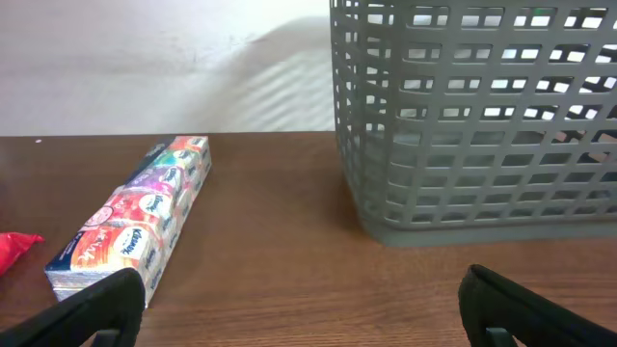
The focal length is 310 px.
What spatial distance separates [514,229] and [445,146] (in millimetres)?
171

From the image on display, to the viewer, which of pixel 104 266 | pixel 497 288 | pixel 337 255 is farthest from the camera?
pixel 337 255

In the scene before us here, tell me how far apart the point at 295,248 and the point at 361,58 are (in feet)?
0.685

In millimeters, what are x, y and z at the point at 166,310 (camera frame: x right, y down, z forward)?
(-128, 122, 277)

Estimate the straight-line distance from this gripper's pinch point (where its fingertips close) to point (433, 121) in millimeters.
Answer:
199

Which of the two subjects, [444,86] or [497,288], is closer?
[497,288]

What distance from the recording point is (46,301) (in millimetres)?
282

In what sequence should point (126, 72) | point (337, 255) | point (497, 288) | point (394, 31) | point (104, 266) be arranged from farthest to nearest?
point (126, 72) → point (337, 255) → point (104, 266) → point (394, 31) → point (497, 288)

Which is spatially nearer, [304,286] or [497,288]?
[497,288]

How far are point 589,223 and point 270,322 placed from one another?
1.216ft

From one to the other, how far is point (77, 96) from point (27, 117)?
0.110m

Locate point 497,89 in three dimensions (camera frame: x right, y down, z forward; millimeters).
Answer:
(150, -68, 247)

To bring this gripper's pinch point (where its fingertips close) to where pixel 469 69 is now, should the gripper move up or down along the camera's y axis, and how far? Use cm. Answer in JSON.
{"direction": "up", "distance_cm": 10.8}

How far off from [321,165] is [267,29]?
0.816ft

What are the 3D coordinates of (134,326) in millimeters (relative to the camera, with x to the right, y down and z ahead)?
(-48, 42, 86)

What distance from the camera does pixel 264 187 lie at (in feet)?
1.481

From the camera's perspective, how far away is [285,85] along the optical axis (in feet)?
1.902

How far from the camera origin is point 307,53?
55.3 centimetres

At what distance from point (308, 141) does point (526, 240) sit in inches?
14.49

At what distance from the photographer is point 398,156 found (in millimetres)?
289

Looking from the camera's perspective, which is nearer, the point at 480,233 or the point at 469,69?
the point at 469,69

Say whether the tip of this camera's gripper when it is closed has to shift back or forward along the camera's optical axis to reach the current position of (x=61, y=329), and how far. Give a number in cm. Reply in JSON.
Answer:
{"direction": "back", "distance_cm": 3.2}

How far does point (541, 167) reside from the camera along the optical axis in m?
0.286

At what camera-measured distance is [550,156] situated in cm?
28.9

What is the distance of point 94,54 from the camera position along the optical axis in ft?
1.736

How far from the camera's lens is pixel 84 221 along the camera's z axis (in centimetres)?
38.0

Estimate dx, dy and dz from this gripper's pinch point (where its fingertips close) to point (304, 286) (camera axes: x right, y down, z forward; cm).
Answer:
(-0.4, 7.6, 20.9)
